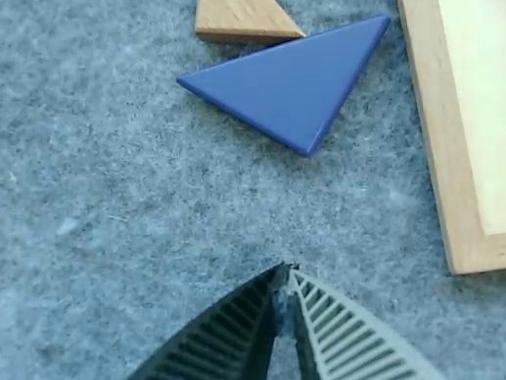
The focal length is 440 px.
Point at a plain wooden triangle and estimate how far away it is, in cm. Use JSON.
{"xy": [241, 12], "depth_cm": 13.2}
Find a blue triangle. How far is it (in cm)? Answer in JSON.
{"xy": [292, 84], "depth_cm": 12.7}
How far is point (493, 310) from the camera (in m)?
0.126
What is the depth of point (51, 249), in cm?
14.2
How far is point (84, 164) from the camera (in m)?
0.142
